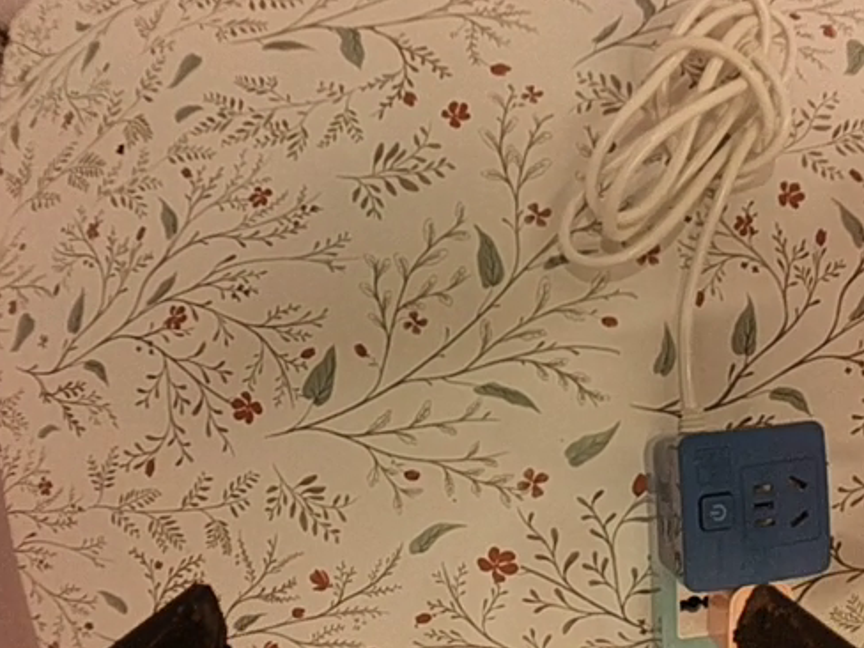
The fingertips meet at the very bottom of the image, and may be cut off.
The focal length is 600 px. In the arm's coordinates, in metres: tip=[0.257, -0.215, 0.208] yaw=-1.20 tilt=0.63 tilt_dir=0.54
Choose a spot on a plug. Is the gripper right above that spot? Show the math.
Plug: pixel (746, 489)
Spot straight below the gripper: (529, 499)
Error right in the picture: about 0.083 m
Error up in the picture: about 0.011 m
Picture right, in the arm's axes = (cos(yaw), sin(yaw)) = (cos(-1.20), sin(-1.20)) = (0.362, -0.932)
Picture up, in the arm's axes = (-sin(yaw), cos(yaw)) = (0.932, 0.362)
Move = error right * picture right + error up * picture up = 0.083 * (0.362, -0.932) + 0.011 * (0.932, 0.362) = (0.040, -0.073) m
New position = tip + move = (0.257, -0.215) + (0.040, -0.073) = (0.297, -0.288) m
Distance to move = sqrt(0.040^2 + (-0.073)^2) = 0.083 m
Lined up (within 0.02 m)? 0.083 >= 0.02, so no
